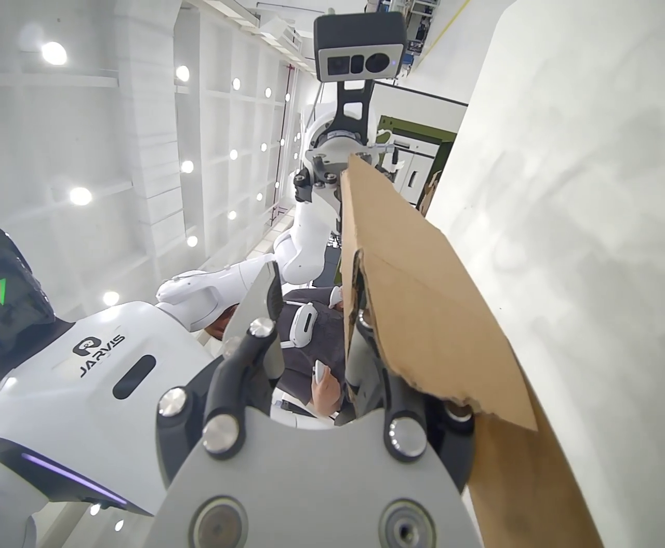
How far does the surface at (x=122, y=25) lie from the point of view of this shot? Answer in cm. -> 311.0
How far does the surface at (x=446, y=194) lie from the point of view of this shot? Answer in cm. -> 53.7
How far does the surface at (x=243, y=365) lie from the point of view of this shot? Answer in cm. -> 7.2
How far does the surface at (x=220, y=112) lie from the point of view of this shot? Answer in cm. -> 521.2
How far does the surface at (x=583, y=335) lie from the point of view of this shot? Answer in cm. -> 17.8
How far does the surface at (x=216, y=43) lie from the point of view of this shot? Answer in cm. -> 458.7
